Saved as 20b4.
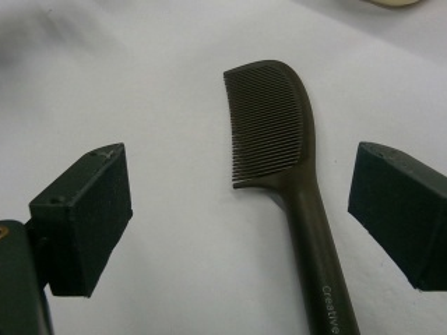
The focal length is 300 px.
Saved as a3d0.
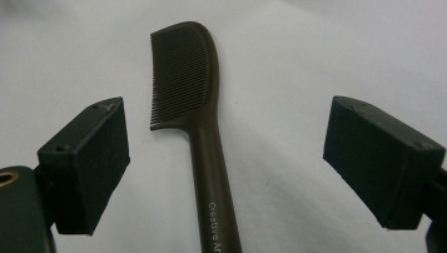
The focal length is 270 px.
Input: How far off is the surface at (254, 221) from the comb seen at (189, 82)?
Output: Approx. 10.1 centimeters
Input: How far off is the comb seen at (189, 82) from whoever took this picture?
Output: Approx. 18.9 centimeters
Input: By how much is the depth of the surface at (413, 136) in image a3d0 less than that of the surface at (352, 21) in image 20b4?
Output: 15.6 centimeters
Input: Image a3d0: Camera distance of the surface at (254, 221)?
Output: Approx. 14.2 centimeters
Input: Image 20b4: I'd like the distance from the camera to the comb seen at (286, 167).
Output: Approx. 16.6 centimeters
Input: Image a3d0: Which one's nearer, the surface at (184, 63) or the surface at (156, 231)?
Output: The surface at (156, 231)
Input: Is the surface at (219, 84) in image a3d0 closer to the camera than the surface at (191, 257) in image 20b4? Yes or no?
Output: No
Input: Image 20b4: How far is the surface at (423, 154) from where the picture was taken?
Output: Approx. 16.2 centimeters
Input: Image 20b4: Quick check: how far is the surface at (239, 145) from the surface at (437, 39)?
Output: Approx. 15.2 centimeters
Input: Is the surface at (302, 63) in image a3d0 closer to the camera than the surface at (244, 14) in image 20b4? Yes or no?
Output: Yes
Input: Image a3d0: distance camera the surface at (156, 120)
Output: Approx. 17.9 centimeters
